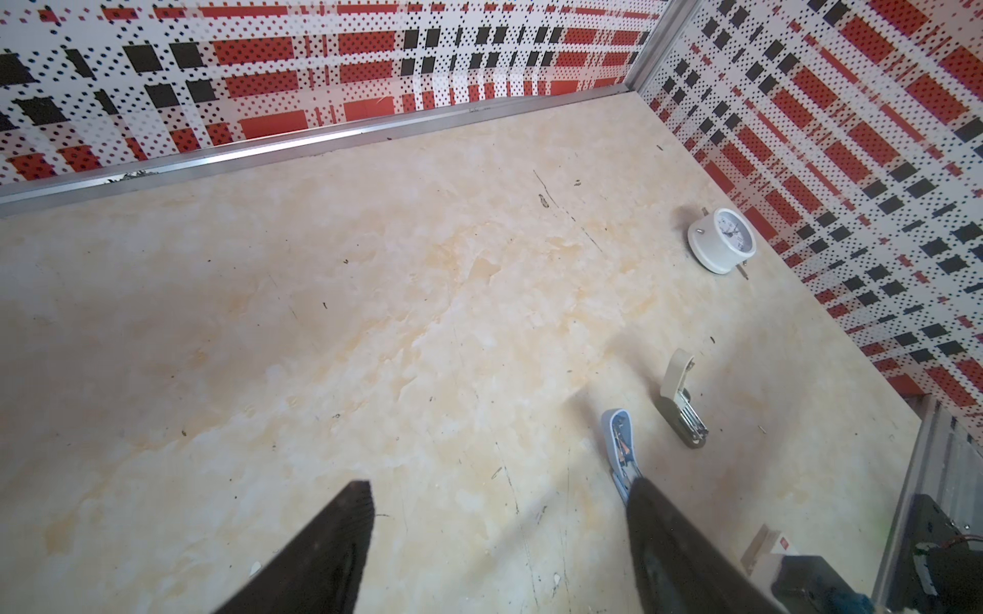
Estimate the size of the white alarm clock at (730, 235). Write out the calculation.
Real size: about 9.7 cm
Endpoints: (695, 256), (750, 224)
Size in the image = sqrt((750 - 695)^2 + (256 - 224)^2) = 64 px
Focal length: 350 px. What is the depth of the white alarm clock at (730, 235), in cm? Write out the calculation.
Depth = focal length * real size / size in the image = 350 * 9.7 / 64 = 53.0 cm
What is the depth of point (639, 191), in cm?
55.0
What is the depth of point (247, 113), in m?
0.378
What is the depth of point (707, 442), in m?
0.392
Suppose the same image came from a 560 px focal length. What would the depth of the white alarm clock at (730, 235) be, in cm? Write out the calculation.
Depth = focal length * real size / size in the image = 560 * 9.7 / 64 = 84.9 cm
